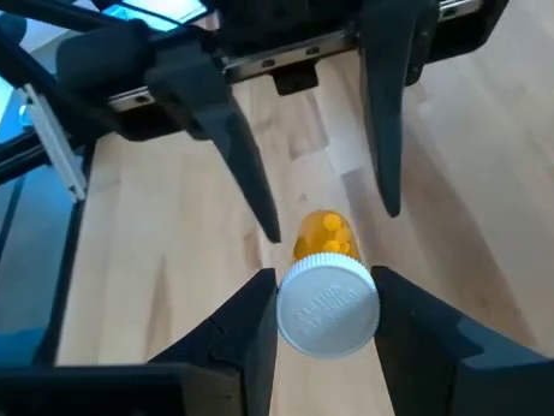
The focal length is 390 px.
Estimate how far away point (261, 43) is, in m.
0.160
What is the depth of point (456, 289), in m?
0.273
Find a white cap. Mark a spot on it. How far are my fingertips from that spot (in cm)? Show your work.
Where the fingertips would meet: pixel (327, 283), depth ≈ 10.9 cm
White cap: pixel (328, 295), depth ≈ 9.1 cm
Ahead = object depth - fingertip depth = 9.1 - 10.9 = -1.8 cm
Right of the fingertips ≈ -0.2 cm
Down from the fingertips ≈ 0.0 cm
Distance = √(ahead² + right² + down²) = √((-1.8)² + (-0.2)² + 0.0²) = 1.8 cm
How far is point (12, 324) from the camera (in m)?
1.613
